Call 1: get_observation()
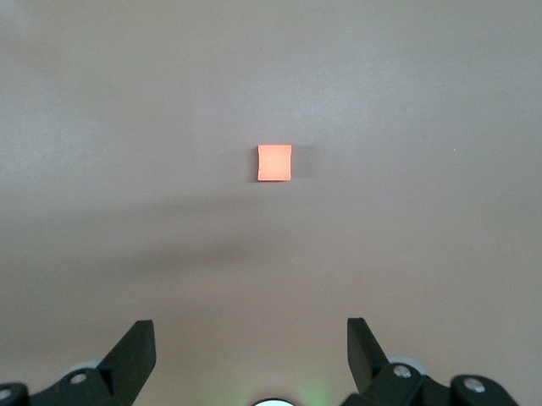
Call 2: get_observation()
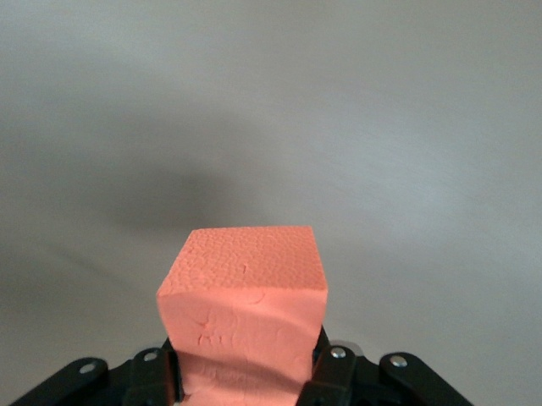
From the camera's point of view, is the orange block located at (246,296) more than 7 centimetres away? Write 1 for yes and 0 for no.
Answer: 1
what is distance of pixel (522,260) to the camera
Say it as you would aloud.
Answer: thirty-one centimetres
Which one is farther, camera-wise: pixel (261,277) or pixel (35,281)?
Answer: pixel (35,281)
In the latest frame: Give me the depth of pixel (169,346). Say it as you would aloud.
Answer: thirteen centimetres
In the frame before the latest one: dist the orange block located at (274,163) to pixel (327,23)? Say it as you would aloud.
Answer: twenty-seven centimetres
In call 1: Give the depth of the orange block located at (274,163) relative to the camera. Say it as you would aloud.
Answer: sixty centimetres
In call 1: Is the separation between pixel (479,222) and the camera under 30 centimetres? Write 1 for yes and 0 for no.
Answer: 0
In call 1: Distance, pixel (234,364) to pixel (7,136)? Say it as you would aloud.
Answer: sixty-six centimetres
